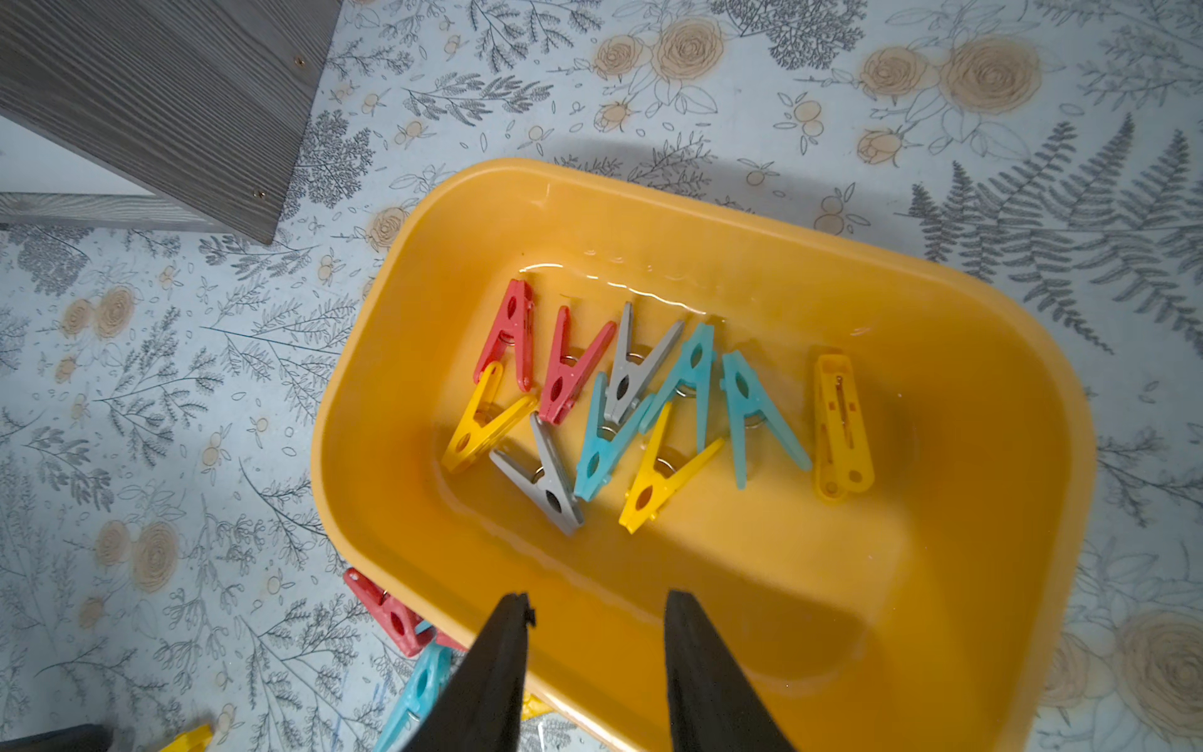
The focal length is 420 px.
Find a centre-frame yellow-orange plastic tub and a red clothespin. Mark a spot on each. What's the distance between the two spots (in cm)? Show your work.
Centre-frame yellow-orange plastic tub: pixel (883, 604), depth ≈ 16.6 cm
Red clothespin: pixel (515, 314), depth ≈ 22.2 cm
Difference across the image ≈ 19.3 cm
Depth difference = 22.2 − 16.6 = 5.6 cm
Total distance = √(difference across the image² + depth difference²) = √(19.3² + 5.6²) = 20.1 cm
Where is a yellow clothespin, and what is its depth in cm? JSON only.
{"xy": [473, 437], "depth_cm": 21.4}
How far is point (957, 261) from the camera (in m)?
0.190
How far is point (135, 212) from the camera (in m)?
0.302
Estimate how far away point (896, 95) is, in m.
0.210
